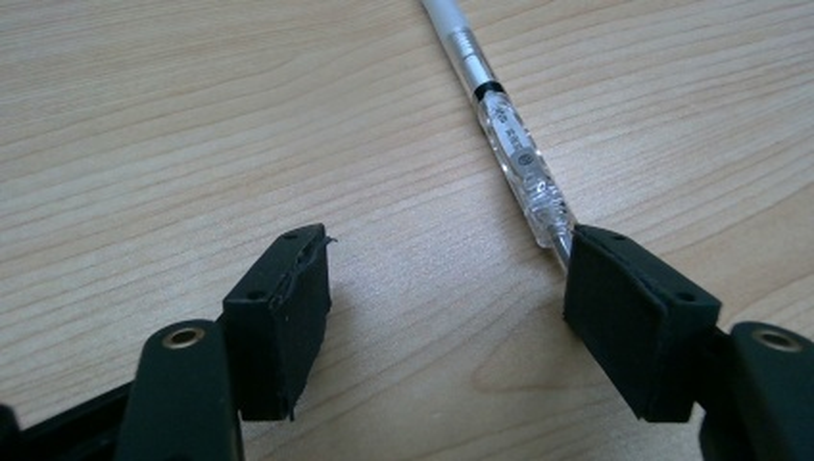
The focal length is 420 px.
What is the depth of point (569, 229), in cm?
9.7
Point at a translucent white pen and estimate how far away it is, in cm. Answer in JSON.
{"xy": [538, 194], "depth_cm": 10.6}
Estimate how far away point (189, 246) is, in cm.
11.5
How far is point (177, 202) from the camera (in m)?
0.12
